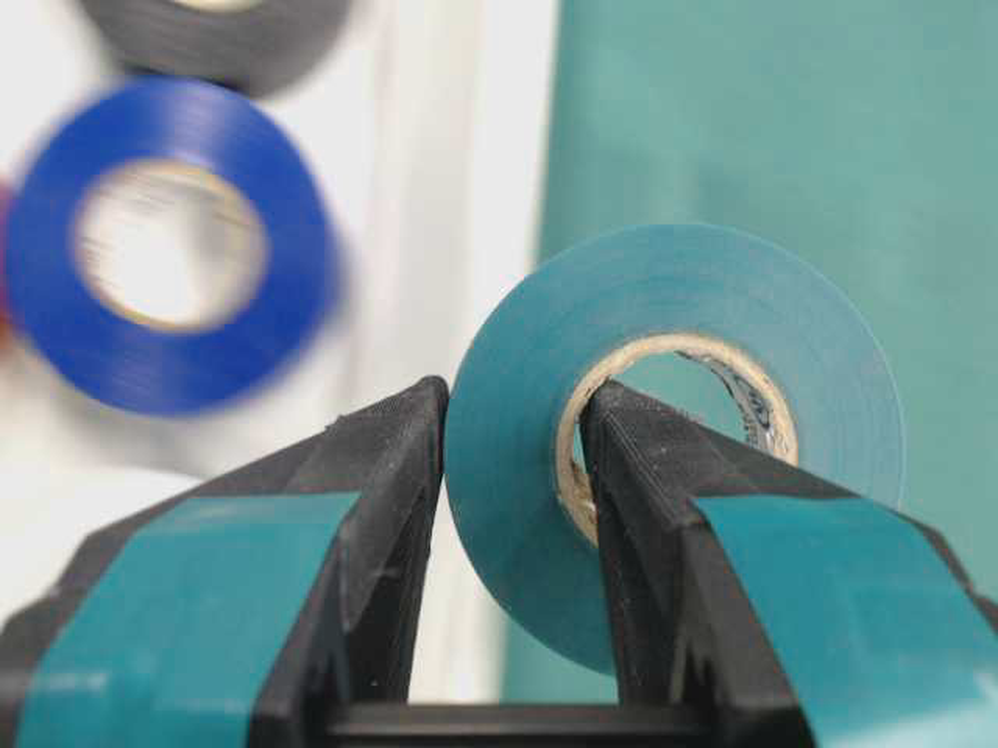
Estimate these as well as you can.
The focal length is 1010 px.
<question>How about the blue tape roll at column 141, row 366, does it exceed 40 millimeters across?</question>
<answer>Yep</answer>
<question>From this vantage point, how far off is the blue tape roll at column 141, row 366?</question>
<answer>21.8 centimeters from the camera.</answer>
